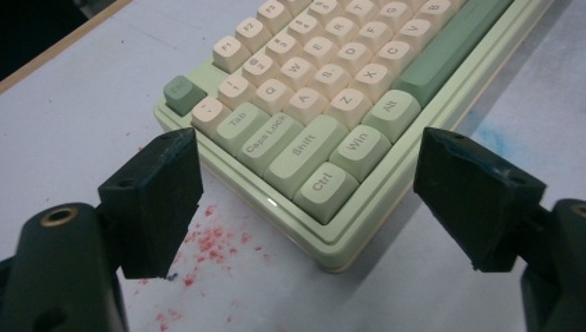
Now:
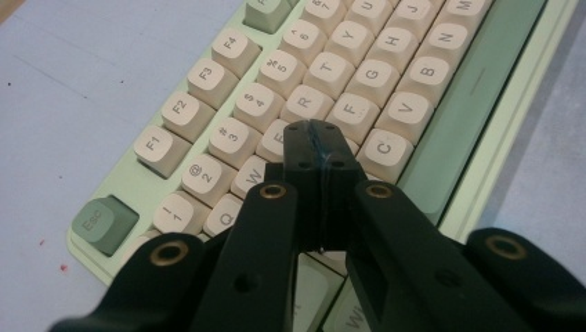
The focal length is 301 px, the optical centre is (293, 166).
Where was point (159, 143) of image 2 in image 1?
[231, 46]
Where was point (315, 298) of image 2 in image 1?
[327, 132]
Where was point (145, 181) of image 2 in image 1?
[216, 75]
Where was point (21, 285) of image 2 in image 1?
[109, 158]
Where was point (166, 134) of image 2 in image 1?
[237, 42]
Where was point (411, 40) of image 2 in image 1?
out of view
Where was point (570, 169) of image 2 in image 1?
[550, 89]
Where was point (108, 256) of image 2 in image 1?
[181, 117]
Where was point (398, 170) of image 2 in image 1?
[401, 65]
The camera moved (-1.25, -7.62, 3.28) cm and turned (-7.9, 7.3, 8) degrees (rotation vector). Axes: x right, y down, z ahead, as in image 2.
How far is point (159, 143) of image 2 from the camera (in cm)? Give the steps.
Match in image 1: (231, 46)
Lens distortion: small
Without the rotation = (231, 46) rotated by (7.9, -7.3, -8) degrees = (163, 3)
Shift in y = 3 − 143 = -140 px
Pixels from centre = 3 − 166 = -163 px
Depth = (focal length × move down − pixels from centre × move ahead) / shift = (301 × (-7.62) − (-163) × 3.28) / (-140) = (-2293.62 − (-534.64)) / (-140) = -1758.98 / (-140) = 12.6 cm
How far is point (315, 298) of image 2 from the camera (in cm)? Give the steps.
Match in image 1: (327, 132)
Lens distortion: small
Without the rotation = (327, 132) rotated by (7.9, -7.3, -8) degrees = (281, 88)
Shift in y = 88 − 298 = -210 px
Pixels from centre = 88 − 166 = -78 px
Depth = (focal length × move down − pixels from centre × move ahead) / shift = (301 × (-7.62) − (-78) × 3.28) / (-210) = (-2293.62 − (-255.84)) / (-210) = -2037.78 / (-210) = 9.7 cm
